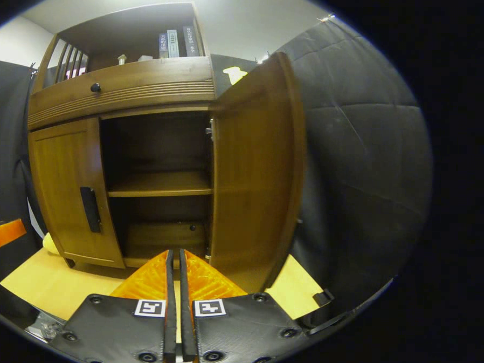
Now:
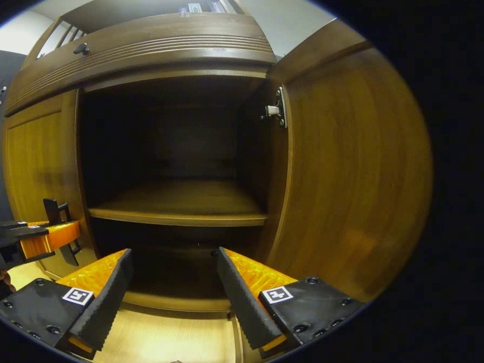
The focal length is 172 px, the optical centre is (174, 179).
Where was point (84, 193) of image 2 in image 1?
[105, 182]
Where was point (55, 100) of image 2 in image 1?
[80, 123]
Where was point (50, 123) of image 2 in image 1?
[79, 139]
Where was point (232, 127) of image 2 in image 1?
[198, 131]
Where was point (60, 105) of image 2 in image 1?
[85, 127]
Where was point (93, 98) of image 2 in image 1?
[105, 122]
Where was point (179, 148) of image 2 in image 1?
[160, 149]
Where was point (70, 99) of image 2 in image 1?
[93, 124]
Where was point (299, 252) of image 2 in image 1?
[225, 203]
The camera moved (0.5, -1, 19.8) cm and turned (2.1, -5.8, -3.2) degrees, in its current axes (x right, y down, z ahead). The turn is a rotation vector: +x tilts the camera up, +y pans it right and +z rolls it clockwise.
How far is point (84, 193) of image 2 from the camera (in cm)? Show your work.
In image 1: (105, 182)
Lens distortion: too large to triangulate
Depth ≈ 24.3 cm
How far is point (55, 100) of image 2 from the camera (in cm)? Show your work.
In image 1: (80, 123)
Lens distortion: too large to triangulate
Depth ≈ 20.7 cm
